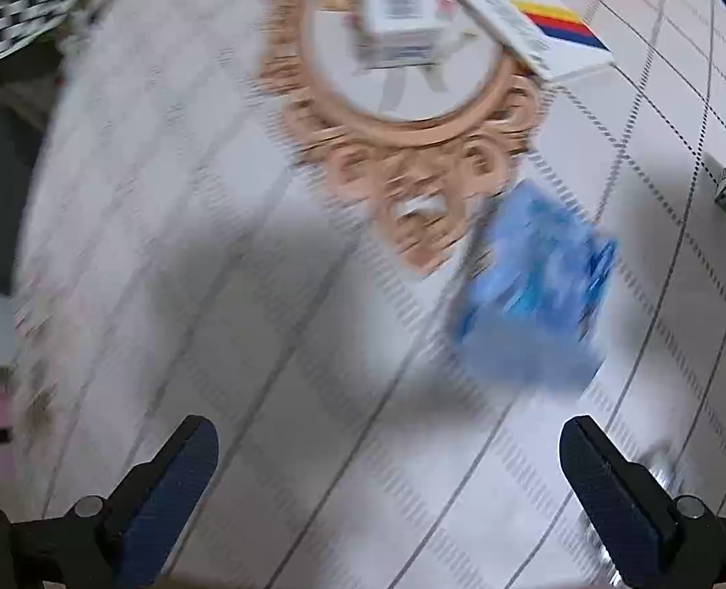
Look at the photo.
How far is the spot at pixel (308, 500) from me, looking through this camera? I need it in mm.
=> Depth: 182 millimeters.
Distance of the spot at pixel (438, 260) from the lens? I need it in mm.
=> That's 199 millimeters.
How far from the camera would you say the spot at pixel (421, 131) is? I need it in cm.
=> Maybe 21.6 centimeters.
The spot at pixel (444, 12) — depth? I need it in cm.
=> I'd say 23.6 centimeters.
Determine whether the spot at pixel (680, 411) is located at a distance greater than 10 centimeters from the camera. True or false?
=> True
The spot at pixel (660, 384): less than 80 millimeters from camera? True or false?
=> False
